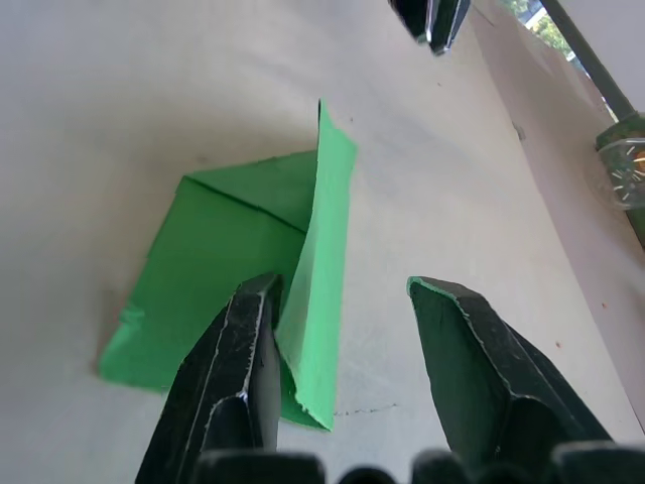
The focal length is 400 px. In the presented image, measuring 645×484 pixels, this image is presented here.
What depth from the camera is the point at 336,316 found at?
0.14 metres

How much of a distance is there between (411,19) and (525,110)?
0.918 feet

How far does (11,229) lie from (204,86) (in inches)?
3.60

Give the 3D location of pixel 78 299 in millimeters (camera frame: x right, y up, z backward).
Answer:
(-61, -15, -97)

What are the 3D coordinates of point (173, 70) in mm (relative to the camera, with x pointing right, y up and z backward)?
(-59, 67, -154)

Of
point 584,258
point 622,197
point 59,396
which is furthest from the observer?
point 622,197

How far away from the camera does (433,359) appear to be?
0.286 feet

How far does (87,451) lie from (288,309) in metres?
0.05

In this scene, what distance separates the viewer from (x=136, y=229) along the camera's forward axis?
115 mm

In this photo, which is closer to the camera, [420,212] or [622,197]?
[420,212]

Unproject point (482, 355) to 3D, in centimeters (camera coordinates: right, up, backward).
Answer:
(2.7, -2.0, -6.6)

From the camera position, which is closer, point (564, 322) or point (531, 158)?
point (564, 322)

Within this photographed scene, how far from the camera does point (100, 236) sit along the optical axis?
10.8 cm

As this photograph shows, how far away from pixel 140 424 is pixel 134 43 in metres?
0.13

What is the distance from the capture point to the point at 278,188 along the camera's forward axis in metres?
0.15

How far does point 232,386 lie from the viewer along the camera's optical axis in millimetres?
61

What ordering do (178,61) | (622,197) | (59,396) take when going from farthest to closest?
1. (622,197)
2. (178,61)
3. (59,396)

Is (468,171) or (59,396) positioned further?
(468,171)

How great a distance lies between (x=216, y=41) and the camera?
0.18 meters

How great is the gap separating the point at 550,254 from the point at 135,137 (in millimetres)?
237

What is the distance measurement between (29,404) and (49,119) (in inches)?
3.14

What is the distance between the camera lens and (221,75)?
168 mm

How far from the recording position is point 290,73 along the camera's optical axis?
0.650 feet
